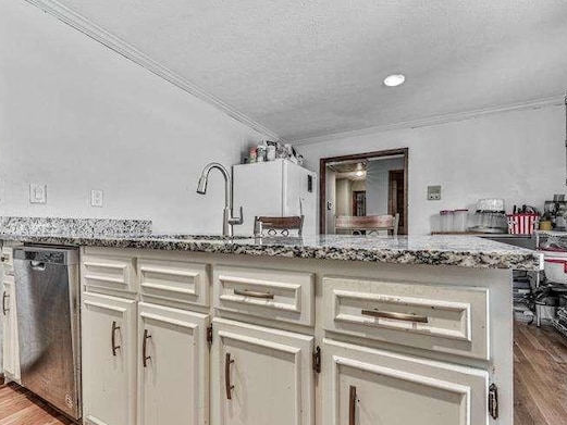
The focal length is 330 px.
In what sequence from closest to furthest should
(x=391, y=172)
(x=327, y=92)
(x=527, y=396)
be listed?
(x=527, y=396) → (x=327, y=92) → (x=391, y=172)

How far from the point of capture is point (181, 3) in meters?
2.14

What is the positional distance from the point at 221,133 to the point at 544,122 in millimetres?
3539

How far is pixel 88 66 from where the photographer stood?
238 cm

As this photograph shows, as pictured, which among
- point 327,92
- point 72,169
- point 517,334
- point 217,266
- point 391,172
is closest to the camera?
point 217,266

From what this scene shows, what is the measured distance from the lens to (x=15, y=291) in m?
1.65

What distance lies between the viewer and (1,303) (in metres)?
1.81

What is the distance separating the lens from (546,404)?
1607 millimetres

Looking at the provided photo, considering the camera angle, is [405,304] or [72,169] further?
[72,169]

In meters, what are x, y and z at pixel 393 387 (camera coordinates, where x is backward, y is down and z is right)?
(-0.71, 0.39, 0.25)

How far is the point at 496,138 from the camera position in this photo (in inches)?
147

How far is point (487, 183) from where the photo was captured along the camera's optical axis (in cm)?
375

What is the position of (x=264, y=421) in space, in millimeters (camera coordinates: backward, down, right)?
(-868, 568, -49)

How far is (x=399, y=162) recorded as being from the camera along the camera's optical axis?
21.8 ft

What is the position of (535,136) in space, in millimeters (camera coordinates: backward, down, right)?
(-3551, -828, 2766)

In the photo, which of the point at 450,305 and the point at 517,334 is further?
the point at 517,334

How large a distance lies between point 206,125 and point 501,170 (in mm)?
3336

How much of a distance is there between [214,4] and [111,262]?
177 centimetres

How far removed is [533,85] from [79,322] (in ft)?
13.3

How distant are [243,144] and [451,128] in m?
2.55

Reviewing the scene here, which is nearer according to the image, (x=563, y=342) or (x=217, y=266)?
(x=217, y=266)

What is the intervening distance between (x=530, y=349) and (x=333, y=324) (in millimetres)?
2463

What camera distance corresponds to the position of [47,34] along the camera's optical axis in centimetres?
215
